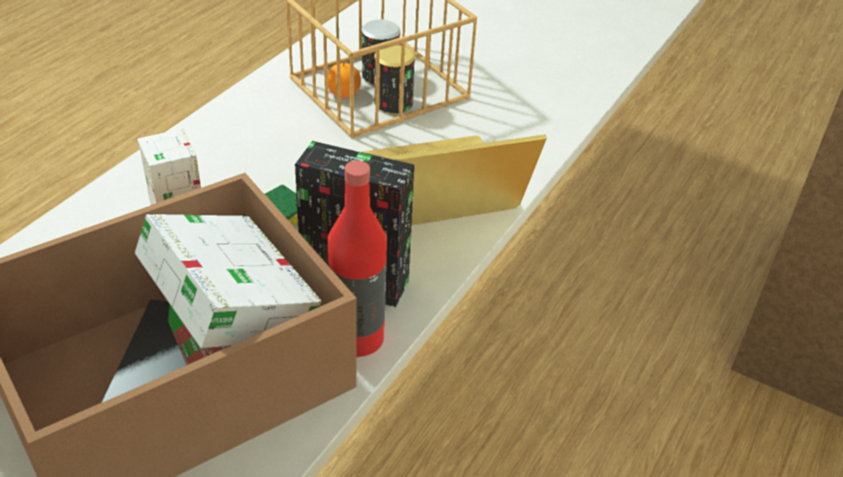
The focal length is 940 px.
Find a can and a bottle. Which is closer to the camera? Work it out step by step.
Can: pixel (393, 79), depth ~ 170.9 cm
Bottle: pixel (361, 257), depth ~ 118.3 cm
Comparison: 118.3 < 170.9
Answer: bottle
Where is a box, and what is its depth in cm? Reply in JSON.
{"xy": [222, 276], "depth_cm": 113.4}
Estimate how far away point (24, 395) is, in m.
1.227
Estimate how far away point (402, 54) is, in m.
1.648
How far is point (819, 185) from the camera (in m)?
1.893
